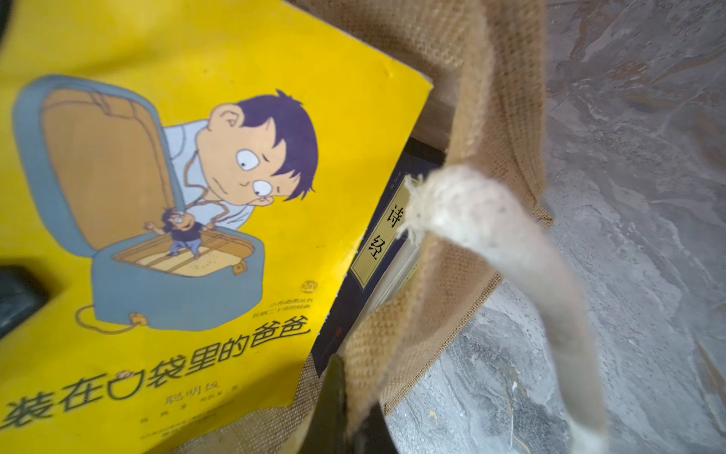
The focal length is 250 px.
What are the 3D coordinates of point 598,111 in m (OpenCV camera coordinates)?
(0.231, -0.097, 0.235)

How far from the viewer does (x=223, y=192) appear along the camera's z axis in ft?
0.29

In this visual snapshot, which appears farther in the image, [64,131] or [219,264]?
[219,264]

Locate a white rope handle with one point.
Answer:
(510, 255)

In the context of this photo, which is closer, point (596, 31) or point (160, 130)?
point (160, 130)

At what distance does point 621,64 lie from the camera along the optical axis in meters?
0.23

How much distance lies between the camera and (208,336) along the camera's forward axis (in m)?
0.11

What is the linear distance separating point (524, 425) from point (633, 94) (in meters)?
0.28

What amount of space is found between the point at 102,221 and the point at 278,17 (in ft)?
0.25

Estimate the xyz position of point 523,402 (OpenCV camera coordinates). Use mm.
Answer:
(150, 143, 217)

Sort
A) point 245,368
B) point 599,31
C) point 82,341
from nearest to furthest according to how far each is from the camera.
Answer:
point 82,341
point 245,368
point 599,31

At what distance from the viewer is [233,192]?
0.09m

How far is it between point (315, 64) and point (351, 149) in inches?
1.11

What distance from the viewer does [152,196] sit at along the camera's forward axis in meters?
0.08

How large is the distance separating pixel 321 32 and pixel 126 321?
0.375 ft

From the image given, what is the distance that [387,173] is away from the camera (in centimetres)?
10.5

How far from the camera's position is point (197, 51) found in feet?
0.22

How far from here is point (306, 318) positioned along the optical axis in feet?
0.43
